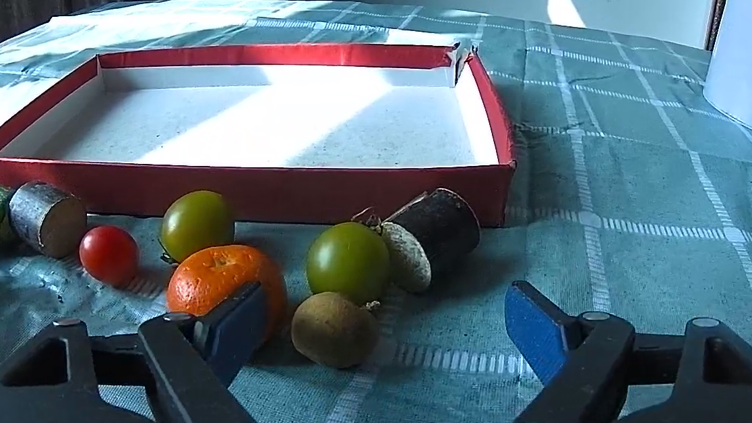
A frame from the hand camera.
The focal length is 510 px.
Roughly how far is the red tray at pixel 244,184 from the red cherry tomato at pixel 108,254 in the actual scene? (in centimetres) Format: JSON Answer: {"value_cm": 7.2}
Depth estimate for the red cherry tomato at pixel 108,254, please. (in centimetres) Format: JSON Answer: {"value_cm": 19.2}
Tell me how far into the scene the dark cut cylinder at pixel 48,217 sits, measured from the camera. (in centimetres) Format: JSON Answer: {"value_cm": 19.7}
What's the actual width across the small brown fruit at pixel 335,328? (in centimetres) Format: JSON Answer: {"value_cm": 3.0}
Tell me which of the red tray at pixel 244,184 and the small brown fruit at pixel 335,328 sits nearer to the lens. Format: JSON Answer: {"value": "small brown fruit"}
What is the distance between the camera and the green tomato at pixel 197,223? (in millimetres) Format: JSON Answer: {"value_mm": 205}
